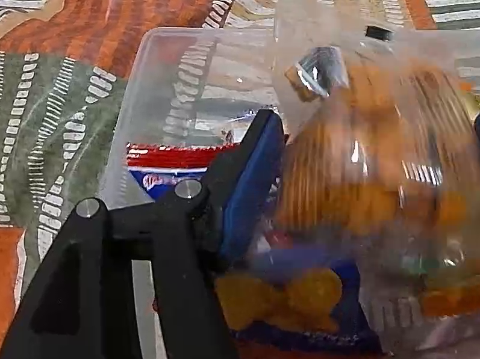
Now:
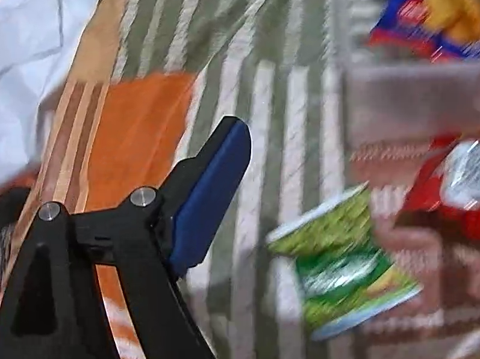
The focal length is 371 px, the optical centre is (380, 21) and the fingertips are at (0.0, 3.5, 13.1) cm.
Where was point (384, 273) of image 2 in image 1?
out of view
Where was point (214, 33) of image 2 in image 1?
[32, 181]
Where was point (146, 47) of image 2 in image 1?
out of view
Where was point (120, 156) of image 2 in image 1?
out of view
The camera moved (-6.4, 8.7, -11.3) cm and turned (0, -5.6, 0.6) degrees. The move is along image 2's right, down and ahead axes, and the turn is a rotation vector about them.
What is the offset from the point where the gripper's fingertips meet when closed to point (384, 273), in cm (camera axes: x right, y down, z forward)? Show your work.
Match in image 1: out of view, so can't triangulate
Depth by eye ≈ 15.1 cm
Right of the camera ≈ 0.2 cm
Down from the camera ≈ 12.4 cm
Offset = (right, down, depth) − fingertips = (0.2, 12.4, 15.1) − (0.0, 3.5, 13.1) = (0.2, 8.9, 2.0) cm
Between the fingers? no
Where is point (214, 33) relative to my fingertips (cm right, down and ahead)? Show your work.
Match in image 1: (32, 181)
Lens distortion: too large to triangulate
Depth by eye ≈ 25.5 cm
Right of the camera ≈ -12.3 cm
Down from the camera ≈ 0.8 cm
Offset = (right, down, depth) − fingertips = (-12.3, 0.8, 25.5) − (0.0, 3.5, 13.1) = (-12.3, -2.7, 12.4) cm
Between the fingers? no
